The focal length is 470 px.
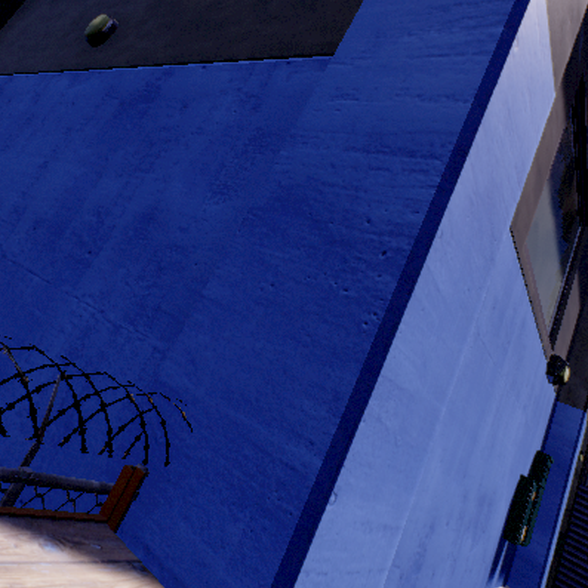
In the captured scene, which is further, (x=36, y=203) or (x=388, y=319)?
(x=36, y=203)

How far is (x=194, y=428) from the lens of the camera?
201cm

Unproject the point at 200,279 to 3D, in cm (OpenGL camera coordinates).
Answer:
(-60, 11, -306)

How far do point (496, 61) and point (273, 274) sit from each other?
140 centimetres

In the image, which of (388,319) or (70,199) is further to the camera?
(70,199)

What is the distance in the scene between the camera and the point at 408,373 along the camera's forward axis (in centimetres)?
200

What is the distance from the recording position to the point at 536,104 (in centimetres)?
260

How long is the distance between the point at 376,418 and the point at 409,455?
0.50m

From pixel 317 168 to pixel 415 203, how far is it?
1.86 ft

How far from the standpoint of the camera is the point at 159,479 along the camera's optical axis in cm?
200

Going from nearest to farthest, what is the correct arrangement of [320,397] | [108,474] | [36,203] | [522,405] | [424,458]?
[320,397], [108,474], [424,458], [36,203], [522,405]

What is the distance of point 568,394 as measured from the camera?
10.4 m

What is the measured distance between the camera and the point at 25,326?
3.76m

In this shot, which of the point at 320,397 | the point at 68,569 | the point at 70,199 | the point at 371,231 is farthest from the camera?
the point at 70,199

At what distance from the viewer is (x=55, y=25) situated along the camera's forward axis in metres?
6.93

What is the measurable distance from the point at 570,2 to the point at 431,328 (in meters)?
2.27

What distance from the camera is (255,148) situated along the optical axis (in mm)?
3335

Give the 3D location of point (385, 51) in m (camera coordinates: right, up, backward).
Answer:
(0.49, 1.30, -2.37)

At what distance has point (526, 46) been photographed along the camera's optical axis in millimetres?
2229

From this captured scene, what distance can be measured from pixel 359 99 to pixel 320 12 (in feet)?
6.26

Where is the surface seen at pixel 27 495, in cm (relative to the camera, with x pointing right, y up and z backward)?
(-160, -118, -301)

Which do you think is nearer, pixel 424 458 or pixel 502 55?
pixel 502 55

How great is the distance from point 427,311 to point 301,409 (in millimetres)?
656
